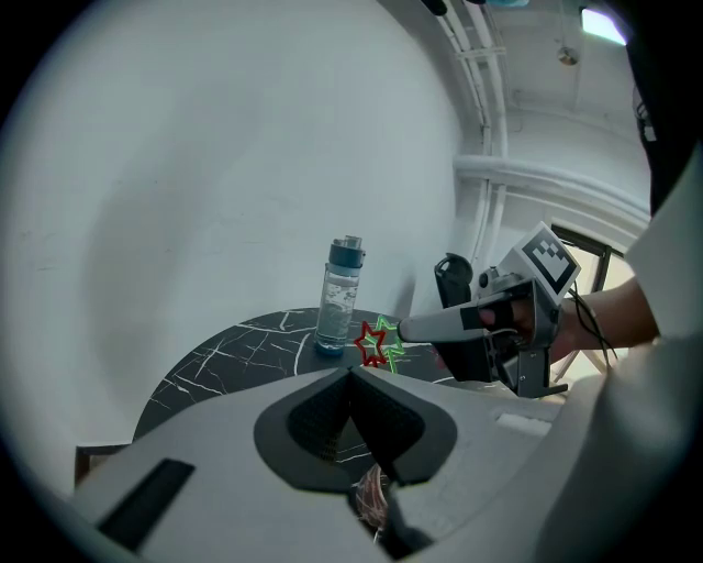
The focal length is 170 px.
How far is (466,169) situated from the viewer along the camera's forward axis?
1345 millimetres

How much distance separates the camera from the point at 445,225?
1.55 metres

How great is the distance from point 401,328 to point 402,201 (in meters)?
1.00

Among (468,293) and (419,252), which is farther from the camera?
(419,252)

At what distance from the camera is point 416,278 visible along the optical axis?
1425 mm

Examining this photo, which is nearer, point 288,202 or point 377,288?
point 288,202

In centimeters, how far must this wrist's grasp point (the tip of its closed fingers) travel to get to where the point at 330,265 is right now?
22.9

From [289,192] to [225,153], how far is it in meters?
0.23

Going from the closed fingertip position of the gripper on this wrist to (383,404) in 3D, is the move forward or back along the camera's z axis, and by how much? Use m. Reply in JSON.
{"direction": "back", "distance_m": 0.041}

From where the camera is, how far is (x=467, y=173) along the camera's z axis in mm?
1382

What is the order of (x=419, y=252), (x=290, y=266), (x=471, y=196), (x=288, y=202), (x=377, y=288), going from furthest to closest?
(x=471, y=196), (x=419, y=252), (x=377, y=288), (x=290, y=266), (x=288, y=202)

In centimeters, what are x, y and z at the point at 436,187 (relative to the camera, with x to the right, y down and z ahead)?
(74.3, -81.7, 121.0)

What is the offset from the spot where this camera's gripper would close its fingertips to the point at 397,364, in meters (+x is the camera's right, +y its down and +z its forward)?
(0.105, 0.142, 0.255)

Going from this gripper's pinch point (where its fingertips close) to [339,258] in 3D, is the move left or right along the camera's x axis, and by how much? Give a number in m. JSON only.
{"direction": "left", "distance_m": 0.026}

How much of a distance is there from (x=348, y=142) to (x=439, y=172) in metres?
1.06

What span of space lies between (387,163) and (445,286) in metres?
0.87

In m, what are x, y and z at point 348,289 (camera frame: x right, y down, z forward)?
(-0.002, 0.013, 0.324)

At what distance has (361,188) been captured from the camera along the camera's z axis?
2.295 ft

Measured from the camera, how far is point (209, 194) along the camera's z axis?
0.33 m

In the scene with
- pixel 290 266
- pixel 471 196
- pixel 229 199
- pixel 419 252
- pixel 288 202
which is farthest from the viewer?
pixel 471 196

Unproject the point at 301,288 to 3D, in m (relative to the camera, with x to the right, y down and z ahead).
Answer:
(-0.194, 0.023, 0.655)

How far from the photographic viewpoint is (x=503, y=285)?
136 mm

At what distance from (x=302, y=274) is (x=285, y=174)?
364 mm

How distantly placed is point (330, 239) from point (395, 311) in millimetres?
920

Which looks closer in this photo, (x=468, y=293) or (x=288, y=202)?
(x=288, y=202)

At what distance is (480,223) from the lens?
1462 mm

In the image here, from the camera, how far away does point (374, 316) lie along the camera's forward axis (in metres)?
0.61
